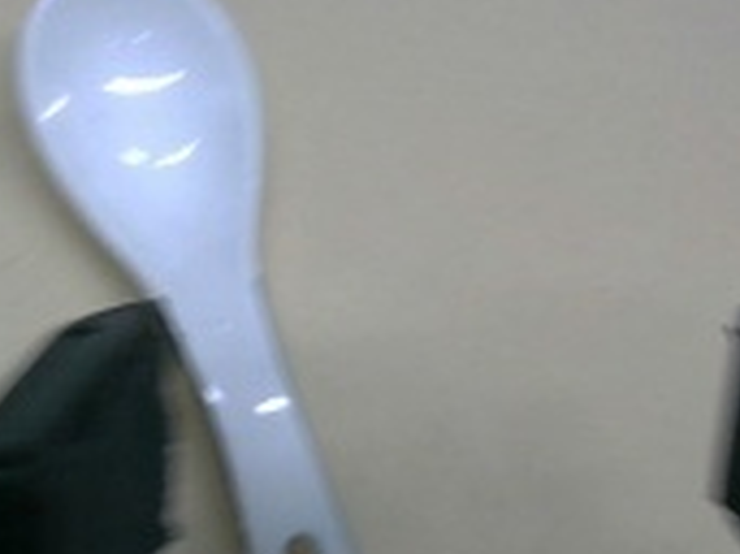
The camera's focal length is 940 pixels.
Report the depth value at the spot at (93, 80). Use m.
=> It's roughly 0.180 meters from the lens.
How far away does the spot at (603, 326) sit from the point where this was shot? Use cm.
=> Close to 20.1 centimeters.
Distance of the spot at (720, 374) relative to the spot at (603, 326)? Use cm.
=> approx 2.8 centimeters
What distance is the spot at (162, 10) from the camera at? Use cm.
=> The camera is 18.7 centimeters from the spot at (162, 10).
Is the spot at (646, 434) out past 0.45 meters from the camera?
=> no
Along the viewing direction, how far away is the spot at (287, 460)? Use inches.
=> That's 6.3 inches.
